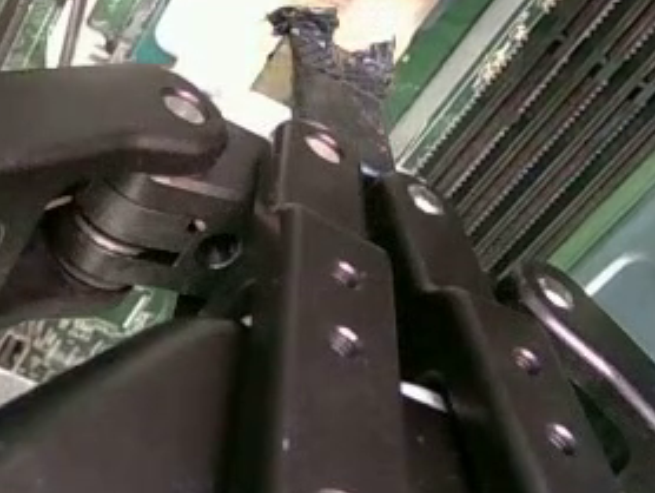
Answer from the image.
Distance from camera to the spot at (111, 161) minus distance to the spot at (375, 397): what is it? Answer: 21 millimeters
Can you tell how far the spot at (413, 137) is from the camera? Answer: 196 millimeters
Find the depth of the spot at (36, 88). Answer: 98 millimeters
How far from the camera would you say the spot at (173, 281) is? Answer: 112 millimeters
I need the actual distance from the spot at (111, 161) to the spot at (413, 137), not the on-screen one. Answer: 106 millimeters
Please tell me the depth of the spot at (479, 279) as seen from the camera. Answer: 120 millimeters
How far away from the viewer does the spot at (451, 34) sit? Answer: 182 millimeters
What's the length of the vector from the spot at (451, 34) to the spot at (375, 397)? Answer: 117 millimeters
